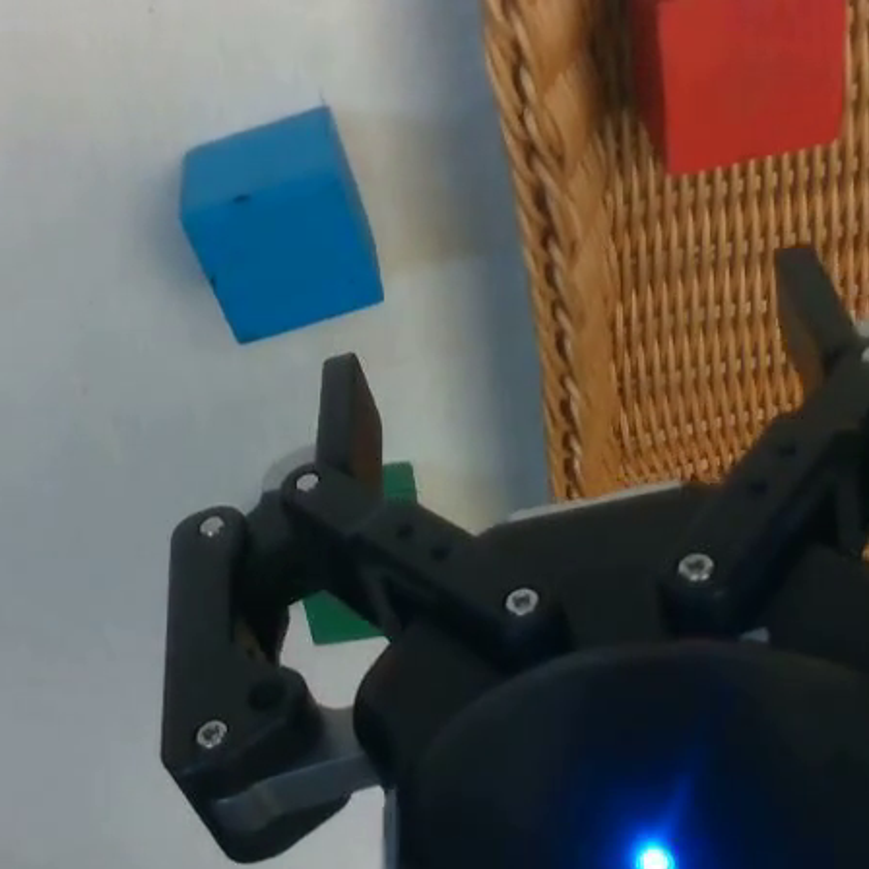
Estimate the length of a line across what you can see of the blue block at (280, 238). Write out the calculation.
True span ≈ 6.4 cm
Opposite edges: (246, 132), (307, 323)
Span in pixels = √((307 − 246)² + (323 − 132)²) = 201 px
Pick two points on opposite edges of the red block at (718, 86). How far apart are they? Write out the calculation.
True span ≈ 5.8 cm
Opposite edges: (637, 86), (844, 86)
Span in pixels = 844 − 637 = 207 px
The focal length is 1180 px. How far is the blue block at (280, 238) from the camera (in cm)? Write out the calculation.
Distance = focal length × true span ÷ span in pixels = 1180 × 6.4 ÷ 201 = 37.6 cm
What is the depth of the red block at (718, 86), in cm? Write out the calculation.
Distance = focal length × true span ÷ span in pixels = 1180 × 5.8 ÷ 207 = 33.1 cm
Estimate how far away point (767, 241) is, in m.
0.412
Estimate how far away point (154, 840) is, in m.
0.622
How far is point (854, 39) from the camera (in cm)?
37.2
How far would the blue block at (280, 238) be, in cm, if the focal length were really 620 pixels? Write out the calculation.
Distance = focal length × true span ÷ span in pixels = 620 × 6.4 ÷ 201 = 19.7 cm
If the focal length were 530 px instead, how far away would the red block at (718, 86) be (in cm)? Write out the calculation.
Distance = focal length × true span ÷ span in pixels = 530 × 5.8 ÷ 207 = 14.9 cm
